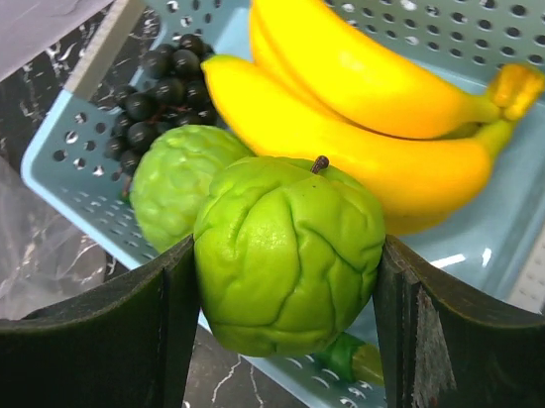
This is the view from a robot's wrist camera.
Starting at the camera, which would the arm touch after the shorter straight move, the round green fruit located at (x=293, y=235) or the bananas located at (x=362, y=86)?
The round green fruit
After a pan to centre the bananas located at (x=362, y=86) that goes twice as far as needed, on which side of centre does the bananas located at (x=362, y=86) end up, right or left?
Left
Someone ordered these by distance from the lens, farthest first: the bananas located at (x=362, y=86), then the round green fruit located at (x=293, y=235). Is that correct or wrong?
Correct
